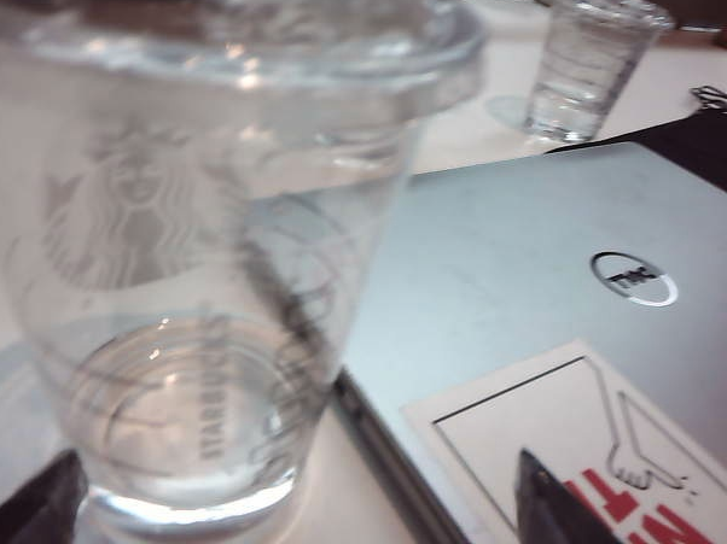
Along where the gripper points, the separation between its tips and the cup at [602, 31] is 356 millimetres.
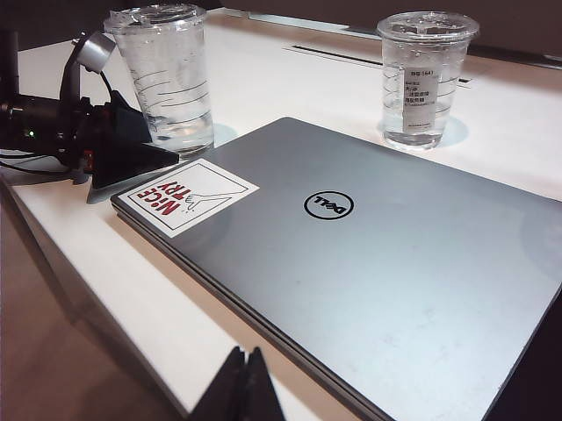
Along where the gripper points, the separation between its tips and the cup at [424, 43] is 325 millimetres.
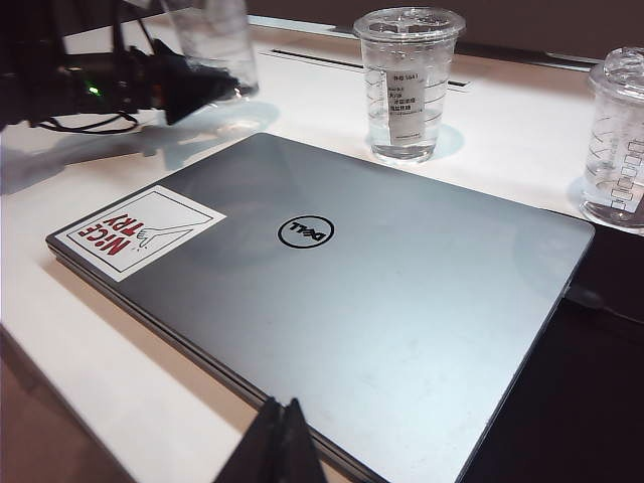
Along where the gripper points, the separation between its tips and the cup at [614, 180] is 238 millimetres.
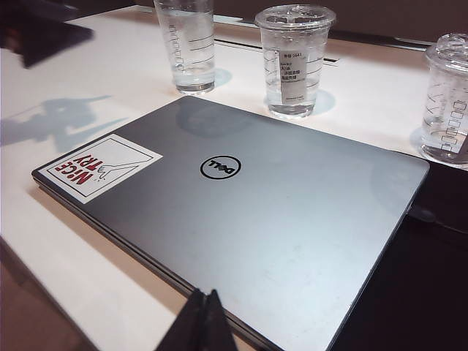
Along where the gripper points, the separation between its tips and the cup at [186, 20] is 434 millimetres.
